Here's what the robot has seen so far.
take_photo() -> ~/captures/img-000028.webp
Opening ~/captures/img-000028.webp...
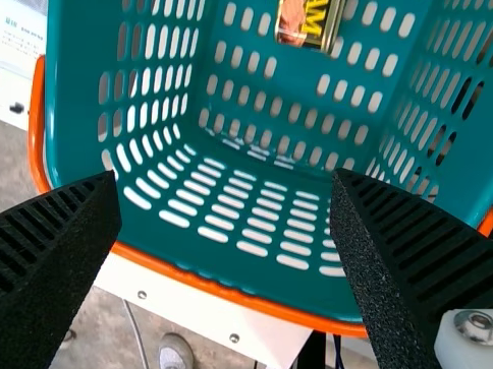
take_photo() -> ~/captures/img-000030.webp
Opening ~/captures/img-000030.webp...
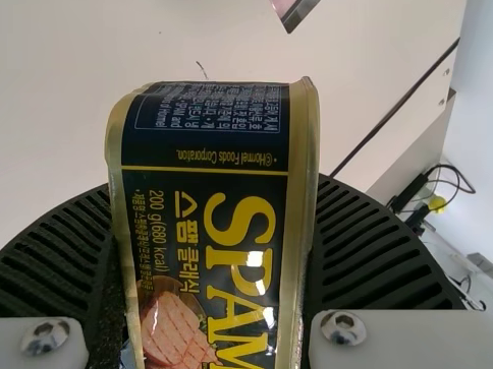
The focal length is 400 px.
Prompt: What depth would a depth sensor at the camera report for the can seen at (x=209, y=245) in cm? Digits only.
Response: 9.7

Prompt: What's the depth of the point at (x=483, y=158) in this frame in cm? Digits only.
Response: 102.8

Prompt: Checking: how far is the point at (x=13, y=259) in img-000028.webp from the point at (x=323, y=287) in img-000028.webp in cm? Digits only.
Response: 24.0

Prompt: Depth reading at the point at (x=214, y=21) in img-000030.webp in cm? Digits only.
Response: 25.5

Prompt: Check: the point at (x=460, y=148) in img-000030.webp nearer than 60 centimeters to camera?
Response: No

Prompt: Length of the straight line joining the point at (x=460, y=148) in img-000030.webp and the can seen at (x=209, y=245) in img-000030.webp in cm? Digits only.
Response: 117.9

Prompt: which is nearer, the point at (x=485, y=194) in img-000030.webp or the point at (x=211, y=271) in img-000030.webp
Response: point at (x=211, y=271) in img-000030.webp

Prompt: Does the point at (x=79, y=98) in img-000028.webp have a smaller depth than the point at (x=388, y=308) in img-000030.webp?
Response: No

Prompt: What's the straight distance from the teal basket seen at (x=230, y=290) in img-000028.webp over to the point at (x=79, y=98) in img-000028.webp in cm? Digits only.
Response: 16.4

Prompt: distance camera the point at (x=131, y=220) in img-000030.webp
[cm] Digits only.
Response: 9.6

